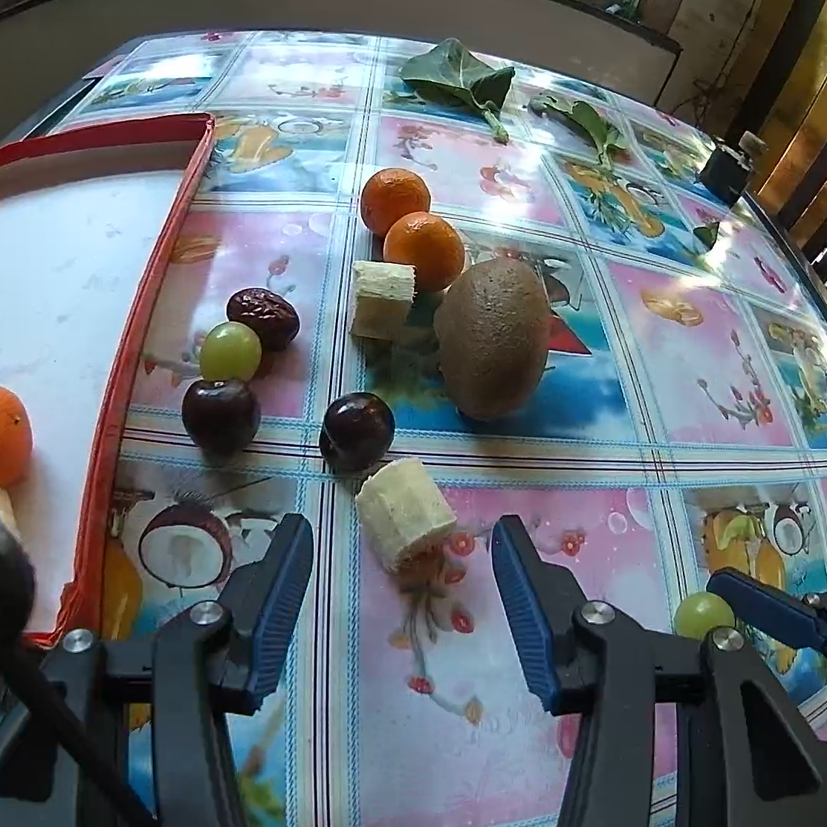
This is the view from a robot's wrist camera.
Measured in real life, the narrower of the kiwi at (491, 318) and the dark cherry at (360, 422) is the dark cherry.
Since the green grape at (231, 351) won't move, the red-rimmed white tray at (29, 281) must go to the right in the image to meet it.
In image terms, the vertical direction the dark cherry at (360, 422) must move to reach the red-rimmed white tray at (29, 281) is up.
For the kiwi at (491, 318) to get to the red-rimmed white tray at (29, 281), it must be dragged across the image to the left.
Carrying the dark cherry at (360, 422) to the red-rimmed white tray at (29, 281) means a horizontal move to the left in the frame.
